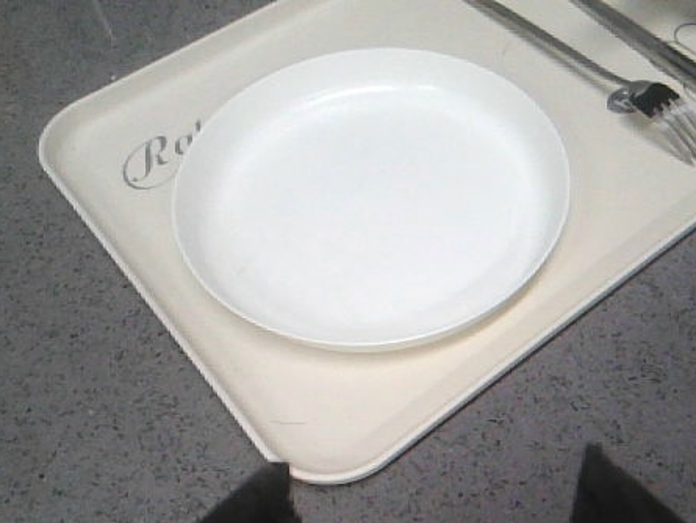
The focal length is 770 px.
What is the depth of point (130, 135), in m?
0.404
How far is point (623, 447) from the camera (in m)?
0.301
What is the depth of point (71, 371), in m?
0.331
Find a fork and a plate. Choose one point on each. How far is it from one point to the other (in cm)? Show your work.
Fork: at (656, 100), depth ≈ 39.2 cm
Plate: at (371, 199), depth ≈ 37.3 cm
Offset in the image plane ≈ 15.3 cm
Depth offset = 39.2 - 37.3 = 1.9 cm
Straight-line distance = sqrt(offset in the image plane^2 + depth offset^2) = sqrt(15.3^2 + 1.9^2) = 15.4 cm
